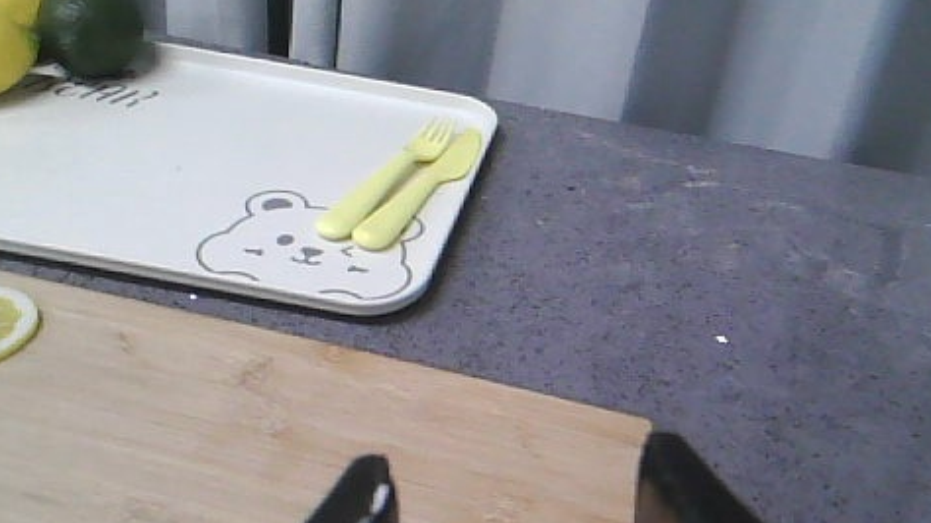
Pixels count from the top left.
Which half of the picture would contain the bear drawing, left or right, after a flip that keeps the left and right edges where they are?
left

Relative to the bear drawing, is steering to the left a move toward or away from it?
toward

